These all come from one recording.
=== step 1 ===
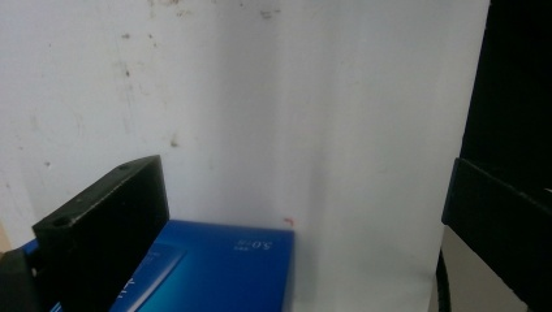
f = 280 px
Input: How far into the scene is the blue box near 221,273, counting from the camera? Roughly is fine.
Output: Approx. 23 centimetres
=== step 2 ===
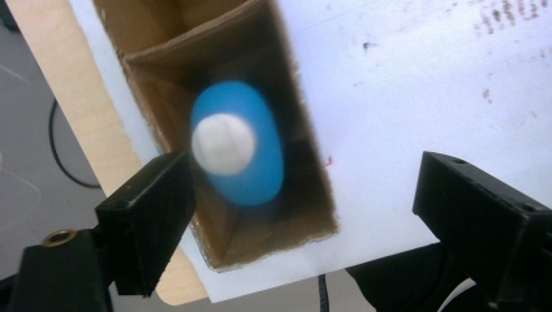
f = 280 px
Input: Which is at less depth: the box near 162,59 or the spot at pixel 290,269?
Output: The box near 162,59
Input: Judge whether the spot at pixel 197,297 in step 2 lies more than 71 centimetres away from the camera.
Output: No
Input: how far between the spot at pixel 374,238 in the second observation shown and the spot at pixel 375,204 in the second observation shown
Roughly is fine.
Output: Approx. 5 centimetres
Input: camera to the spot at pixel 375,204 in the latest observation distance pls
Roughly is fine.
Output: Approx. 35 centimetres
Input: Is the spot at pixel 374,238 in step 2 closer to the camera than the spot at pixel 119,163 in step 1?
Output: No
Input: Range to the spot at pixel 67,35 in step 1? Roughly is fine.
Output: Approx. 25 centimetres
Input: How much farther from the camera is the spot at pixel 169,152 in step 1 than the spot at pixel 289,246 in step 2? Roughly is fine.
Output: 9 centimetres
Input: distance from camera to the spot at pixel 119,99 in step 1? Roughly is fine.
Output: Approx. 27 centimetres
